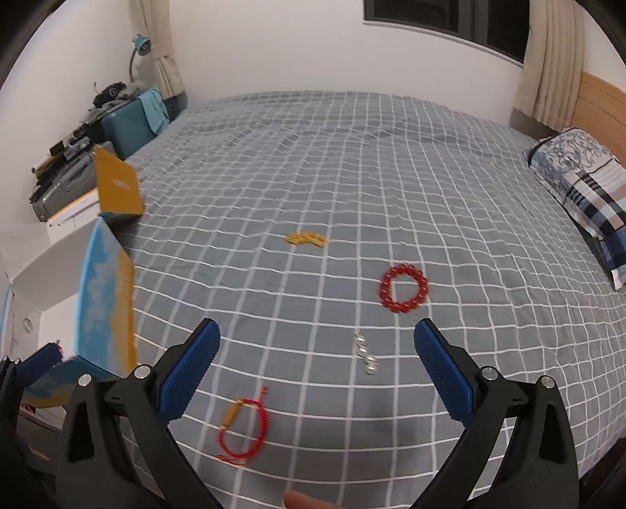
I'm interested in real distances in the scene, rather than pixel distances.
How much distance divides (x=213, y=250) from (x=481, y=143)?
0.950 meters

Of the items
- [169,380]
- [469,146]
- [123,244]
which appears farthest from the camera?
[469,146]

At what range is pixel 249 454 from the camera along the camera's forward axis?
0.171 metres

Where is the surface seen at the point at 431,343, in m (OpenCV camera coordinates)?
(0.048, 0.038, 0.092)

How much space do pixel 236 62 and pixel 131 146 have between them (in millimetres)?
645

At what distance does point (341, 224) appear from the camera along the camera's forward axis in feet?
1.328

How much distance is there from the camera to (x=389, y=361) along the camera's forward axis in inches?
9.75

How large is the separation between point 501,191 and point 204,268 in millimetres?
730

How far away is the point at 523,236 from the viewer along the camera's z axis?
0.377 metres

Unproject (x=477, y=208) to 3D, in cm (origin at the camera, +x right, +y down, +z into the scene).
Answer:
(35.3, -10.4, 45.1)

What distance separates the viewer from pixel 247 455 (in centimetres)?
16.9

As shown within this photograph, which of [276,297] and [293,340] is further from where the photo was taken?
[276,297]

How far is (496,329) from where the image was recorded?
0.845ft

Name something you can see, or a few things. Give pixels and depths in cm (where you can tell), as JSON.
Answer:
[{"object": "gold tube", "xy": [231, 415], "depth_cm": 20.3}, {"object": "grey checked bedspread", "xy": [352, 164], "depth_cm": 57.7}, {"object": "desk lamp", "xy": [141, 47]}, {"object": "red bead bracelet", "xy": [403, 289]}, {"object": "blue patterned pillow", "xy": [587, 188]}]

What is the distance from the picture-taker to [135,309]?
11.04 inches

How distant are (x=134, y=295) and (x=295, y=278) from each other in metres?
0.265

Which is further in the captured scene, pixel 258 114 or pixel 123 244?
pixel 258 114

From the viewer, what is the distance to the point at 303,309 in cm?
29.4
